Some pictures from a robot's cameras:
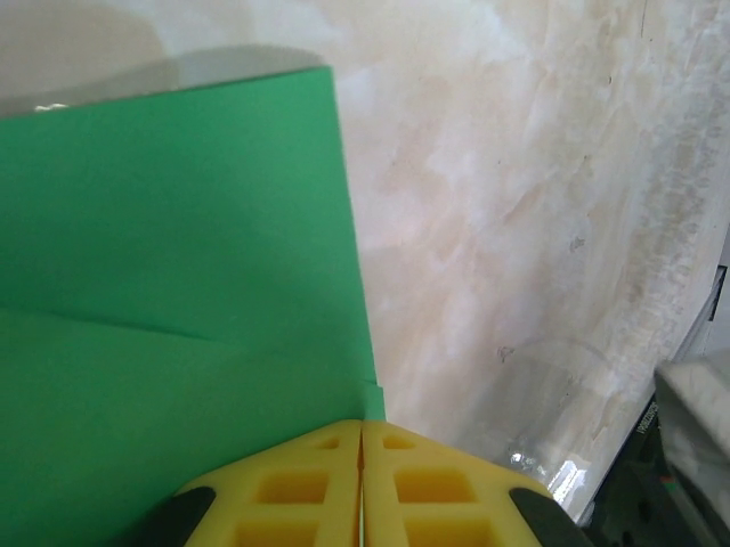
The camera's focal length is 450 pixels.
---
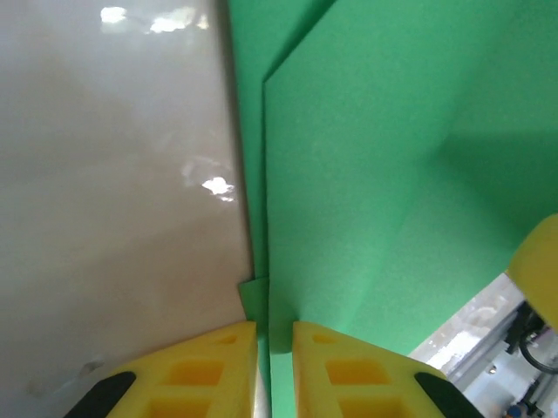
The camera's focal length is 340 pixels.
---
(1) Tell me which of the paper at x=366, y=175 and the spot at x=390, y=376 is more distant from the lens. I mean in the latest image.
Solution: The paper at x=366, y=175
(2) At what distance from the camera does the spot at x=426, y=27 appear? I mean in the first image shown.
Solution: 7.9 cm
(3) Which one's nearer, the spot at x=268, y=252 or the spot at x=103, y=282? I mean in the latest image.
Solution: The spot at x=103, y=282
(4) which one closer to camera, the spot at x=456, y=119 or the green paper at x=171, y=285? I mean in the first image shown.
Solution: The green paper at x=171, y=285
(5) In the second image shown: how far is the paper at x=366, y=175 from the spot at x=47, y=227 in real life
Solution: 6.9 cm
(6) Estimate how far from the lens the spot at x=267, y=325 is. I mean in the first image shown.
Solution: 7.1 cm
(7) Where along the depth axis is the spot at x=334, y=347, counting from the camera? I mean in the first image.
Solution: 8.2 cm
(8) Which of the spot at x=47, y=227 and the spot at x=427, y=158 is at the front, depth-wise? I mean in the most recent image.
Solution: The spot at x=47, y=227
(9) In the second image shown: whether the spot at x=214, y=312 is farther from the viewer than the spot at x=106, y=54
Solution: Yep
